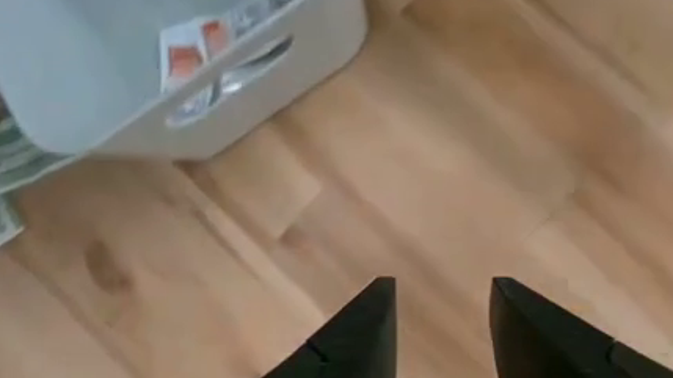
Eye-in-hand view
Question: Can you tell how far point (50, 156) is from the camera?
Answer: About 28.9 cm.

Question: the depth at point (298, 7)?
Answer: About 17.7 cm.

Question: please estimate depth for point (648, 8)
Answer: About 21.8 cm.

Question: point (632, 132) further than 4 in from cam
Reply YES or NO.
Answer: YES.

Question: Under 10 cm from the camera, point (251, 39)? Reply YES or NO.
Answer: NO.

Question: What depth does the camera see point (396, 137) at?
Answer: About 24.4 cm.

